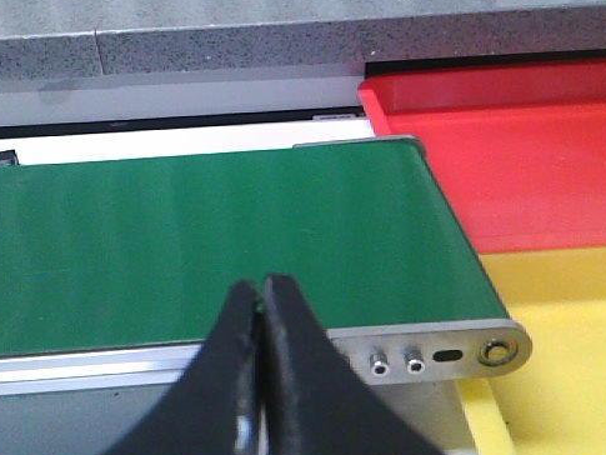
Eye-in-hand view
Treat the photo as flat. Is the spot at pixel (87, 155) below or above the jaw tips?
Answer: above
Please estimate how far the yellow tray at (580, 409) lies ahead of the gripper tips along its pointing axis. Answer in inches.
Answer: 5.0 inches
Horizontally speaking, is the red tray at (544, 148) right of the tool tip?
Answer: yes
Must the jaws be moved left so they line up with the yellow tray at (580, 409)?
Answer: no
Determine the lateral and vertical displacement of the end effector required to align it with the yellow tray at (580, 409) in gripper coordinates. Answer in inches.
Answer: 5.6 inches right / 5.3 inches down
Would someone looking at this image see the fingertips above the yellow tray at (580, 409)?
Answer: yes
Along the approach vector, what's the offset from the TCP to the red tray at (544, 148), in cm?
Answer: 35.9 centimeters
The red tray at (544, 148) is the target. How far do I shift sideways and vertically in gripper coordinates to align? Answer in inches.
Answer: 8.5 inches right / 3.6 inches down
